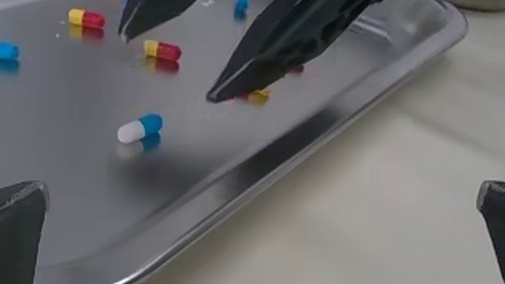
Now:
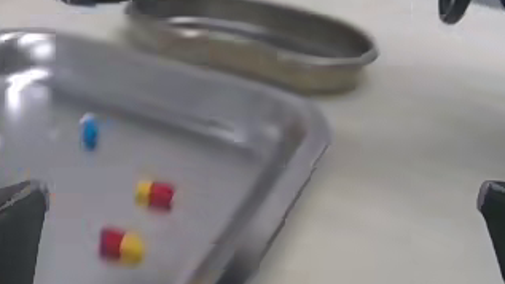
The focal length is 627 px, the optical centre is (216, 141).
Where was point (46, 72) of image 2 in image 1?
out of view
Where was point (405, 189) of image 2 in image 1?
out of view
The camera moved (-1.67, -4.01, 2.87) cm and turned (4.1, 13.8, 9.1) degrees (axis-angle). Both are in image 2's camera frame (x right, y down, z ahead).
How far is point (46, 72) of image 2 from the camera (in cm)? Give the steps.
Same point in image 1: out of view, so can't triangulate
Estimated depth ≈ 36.7 cm
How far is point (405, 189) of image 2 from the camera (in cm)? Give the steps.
Same point in image 1: out of view, so can't triangulate
Estimated depth ≈ 30.0 cm
